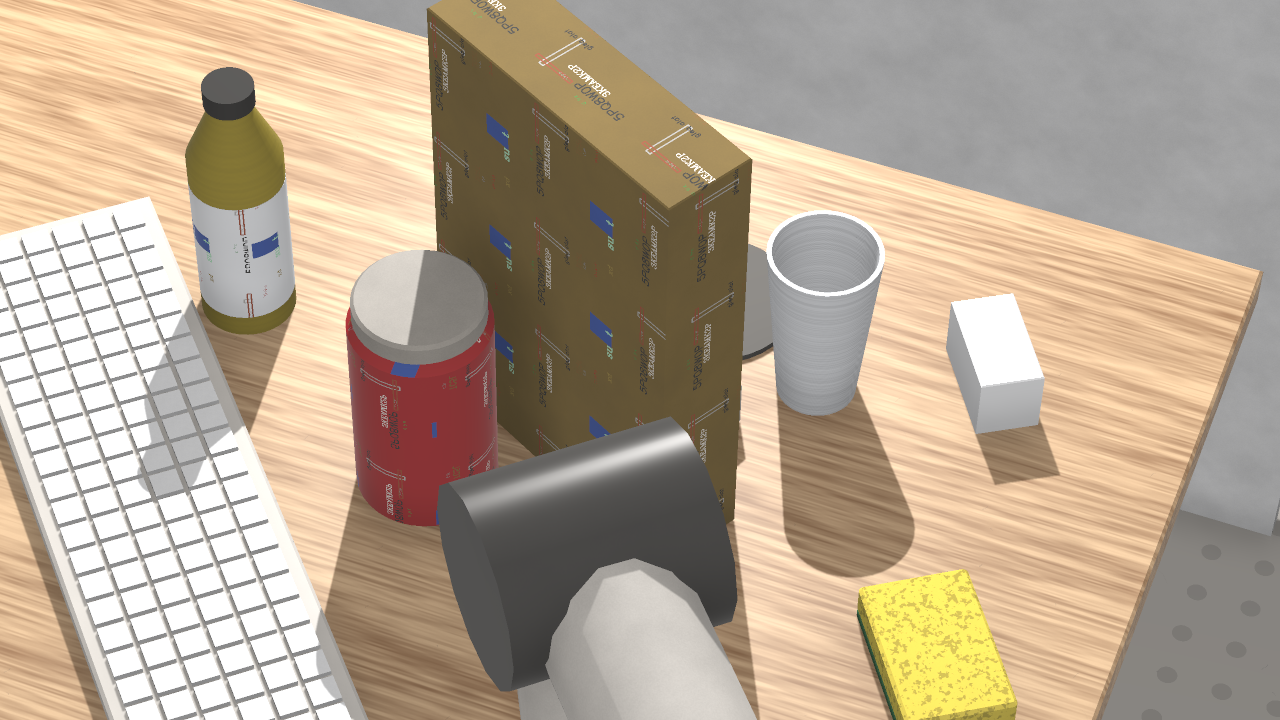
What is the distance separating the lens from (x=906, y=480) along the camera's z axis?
2.066 m

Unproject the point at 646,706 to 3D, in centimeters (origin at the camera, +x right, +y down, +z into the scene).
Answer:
(0.3, 14.5, 149.9)

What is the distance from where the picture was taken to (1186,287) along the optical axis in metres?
2.170

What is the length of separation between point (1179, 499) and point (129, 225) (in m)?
0.648

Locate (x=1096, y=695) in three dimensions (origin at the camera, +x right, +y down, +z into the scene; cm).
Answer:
(25.0, 18.4, 196.5)

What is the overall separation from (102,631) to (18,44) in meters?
0.495

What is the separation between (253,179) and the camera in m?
2.043

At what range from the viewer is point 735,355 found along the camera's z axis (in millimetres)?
1934

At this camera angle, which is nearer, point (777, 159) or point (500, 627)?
point (500, 627)

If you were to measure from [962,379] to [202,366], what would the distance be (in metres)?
0.444

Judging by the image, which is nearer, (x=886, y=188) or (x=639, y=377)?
(x=639, y=377)

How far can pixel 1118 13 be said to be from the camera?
2.560 meters

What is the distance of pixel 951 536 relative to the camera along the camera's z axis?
2039 millimetres

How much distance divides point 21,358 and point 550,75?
0.417 m

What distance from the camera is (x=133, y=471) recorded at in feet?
6.696

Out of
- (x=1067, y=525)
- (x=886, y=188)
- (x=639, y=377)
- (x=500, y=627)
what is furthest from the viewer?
(x=886, y=188)

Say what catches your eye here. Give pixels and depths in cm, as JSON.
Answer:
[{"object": "jar", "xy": [420, 381], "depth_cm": 193.9}, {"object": "keyboard", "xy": [153, 484], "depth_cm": 203.5}]

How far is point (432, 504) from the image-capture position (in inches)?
79.41
